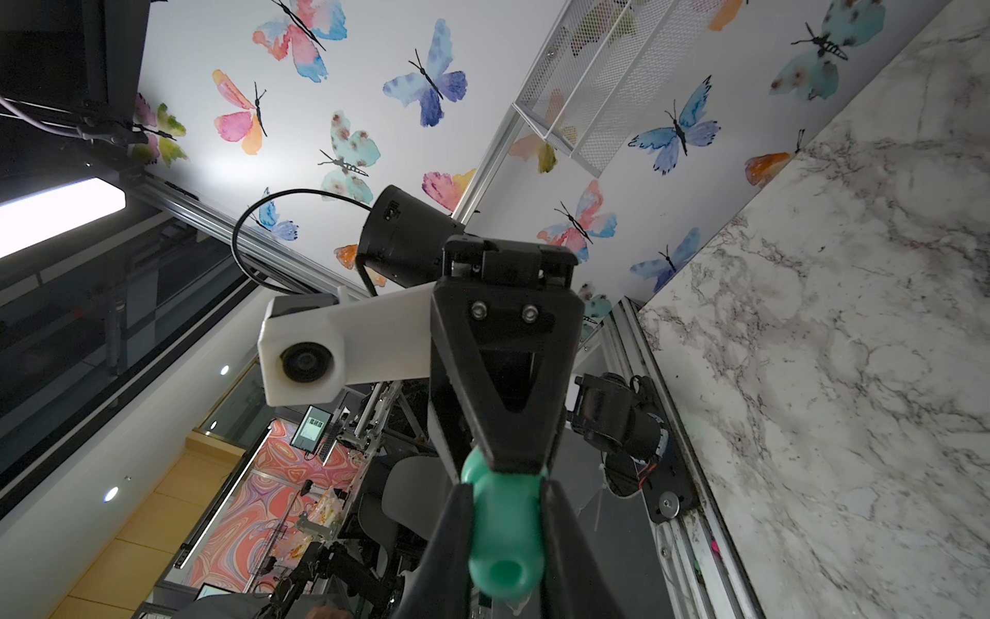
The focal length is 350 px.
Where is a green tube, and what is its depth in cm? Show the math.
Pixel: (507, 542)
Opposite edges: (473, 524), (540, 525)
Span in the image = √((540 - 473)² + (525 - 524)²) = 67 px
Actual span ≈ 1.5 cm
Depth = focal length × actual span / span in the image = 350 × 1.5 / 67 = 7.8 cm
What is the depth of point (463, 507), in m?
0.082
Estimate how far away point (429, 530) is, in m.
1.263
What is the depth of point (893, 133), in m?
0.409
